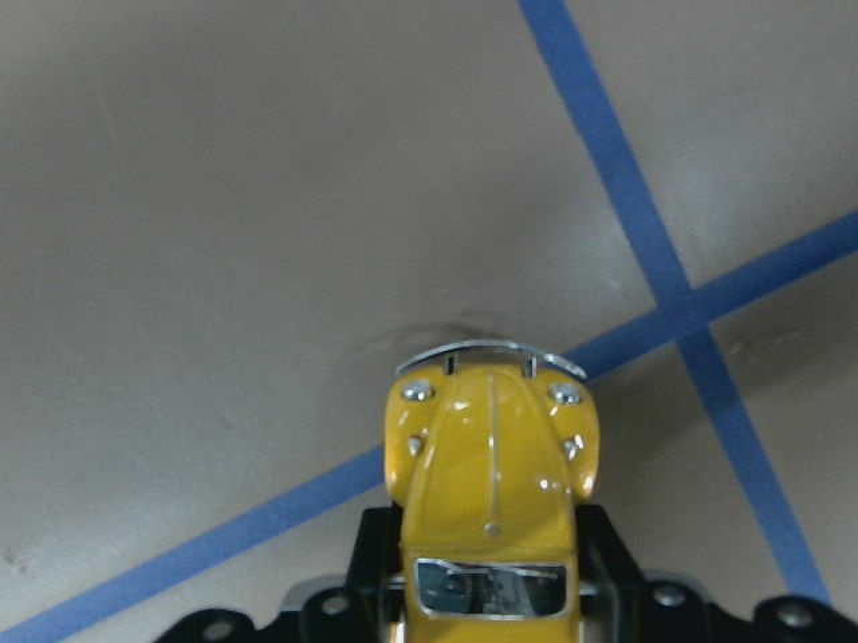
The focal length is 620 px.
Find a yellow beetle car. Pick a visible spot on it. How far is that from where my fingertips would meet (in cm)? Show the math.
Where the fingertips would meet: pixel (480, 546), depth ≈ 16.0 cm
Yellow beetle car: pixel (492, 425), depth ≈ 13.8 cm
Forward = object depth - fingertip depth = 13.8 - 16.0 = -2.2 cm
Right of the fingertips ≈ 0.1 cm
Down from the fingertips ≈ -3.5 cm
Straight-line distance = sqrt(forward^2 + right^2 + down^2) = sqrt((-2.2)^2 + 0.1^2 + (-3.5)^2) = 4.1 cm
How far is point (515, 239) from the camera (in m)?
0.17
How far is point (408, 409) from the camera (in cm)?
14.9
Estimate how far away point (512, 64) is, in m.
0.16
